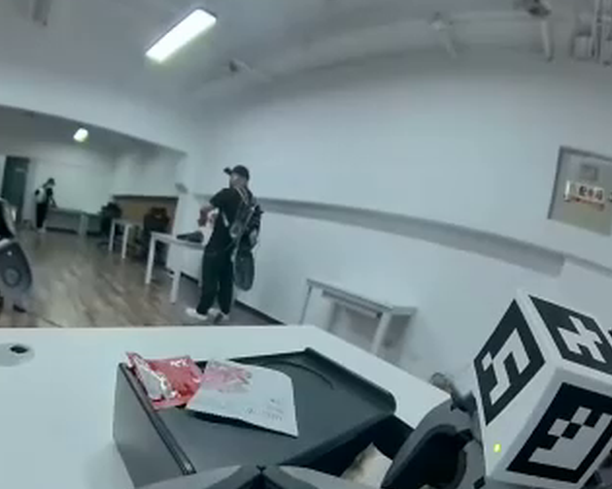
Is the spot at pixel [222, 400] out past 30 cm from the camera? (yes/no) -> No.
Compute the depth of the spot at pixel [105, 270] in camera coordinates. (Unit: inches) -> ~146.7 in.
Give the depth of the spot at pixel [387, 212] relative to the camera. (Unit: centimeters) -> ~272.8 cm.
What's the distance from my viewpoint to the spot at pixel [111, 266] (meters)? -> ~4.009 m.
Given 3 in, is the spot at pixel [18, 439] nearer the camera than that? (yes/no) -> No.
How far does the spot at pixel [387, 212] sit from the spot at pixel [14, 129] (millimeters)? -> ~5486 mm.
